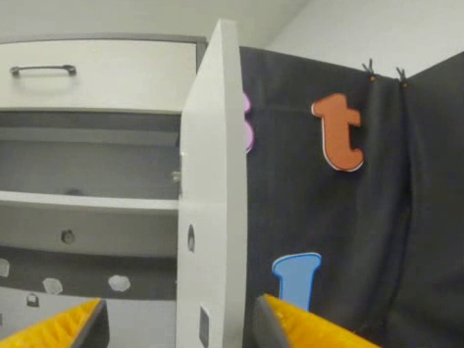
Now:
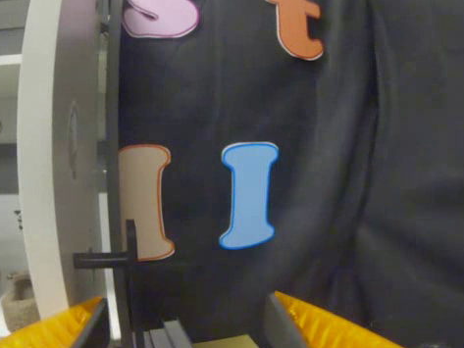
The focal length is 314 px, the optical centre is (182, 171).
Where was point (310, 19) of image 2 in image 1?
[352, 128]
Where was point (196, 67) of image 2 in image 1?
[252, 186]
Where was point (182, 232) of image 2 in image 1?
hidden
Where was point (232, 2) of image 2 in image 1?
[282, 117]
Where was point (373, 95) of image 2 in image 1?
[406, 195]
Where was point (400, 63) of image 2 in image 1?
[431, 160]
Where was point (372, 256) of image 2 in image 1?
[402, 339]
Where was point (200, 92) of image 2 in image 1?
[256, 209]
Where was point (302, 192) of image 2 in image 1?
[342, 291]
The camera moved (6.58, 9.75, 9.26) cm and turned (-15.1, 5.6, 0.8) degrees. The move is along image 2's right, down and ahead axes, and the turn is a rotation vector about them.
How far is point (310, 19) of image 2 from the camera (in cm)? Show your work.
Match in image 1: (352, 128)
Lens distortion: too large to triangulate
Depth ≈ 71.3 cm
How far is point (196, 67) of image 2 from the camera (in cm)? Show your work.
Match in image 1: (252, 186)
Lens distortion: too large to triangulate
Depth ≈ 64.9 cm
